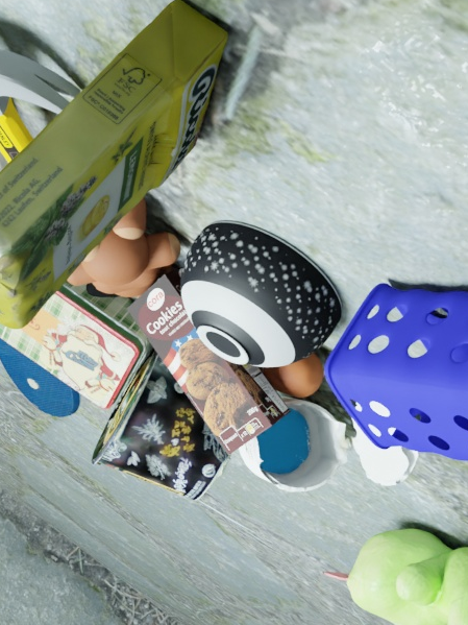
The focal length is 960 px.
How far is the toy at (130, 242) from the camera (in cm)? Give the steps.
Endpoints: (68, 282), (146, 206)
Real size: about 8.8 cm
Size in the image = sqrt((146 - 68)^2 + (282 - 206)^2) = 109 px
Depth = focal length * real size / size in the image = 960 * 8.8 / 109 = 77.5 cm
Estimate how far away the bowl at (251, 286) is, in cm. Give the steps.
Endpoints: (181, 295), (339, 295)
Real size: about 11.5 cm
Size in the image = 339 - 181 = 158 px
Depth = focal length * real size / size in the image = 960 * 11.5 / 158 = 69.9 cm
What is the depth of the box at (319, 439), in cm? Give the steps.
Endpoints: (285, 401), (415, 464)
Real size: about 11.9 cm
Size in the image = sqrt((415 - 285)^2 + (464 - 401)^2) = 144 px
Depth = focal length * real size / size in the image = 960 * 11.9 / 144 = 79.3 cm
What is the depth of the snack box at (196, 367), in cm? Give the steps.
Endpoints: (149, 288), (263, 432)
Real size: about 14.5 cm
Size in the image = sqrt((263 - 149)^2 + (432 - 288)^2) = 184 px
Depth = focal length * real size / size in the image = 960 * 14.5 / 184 = 75.7 cm
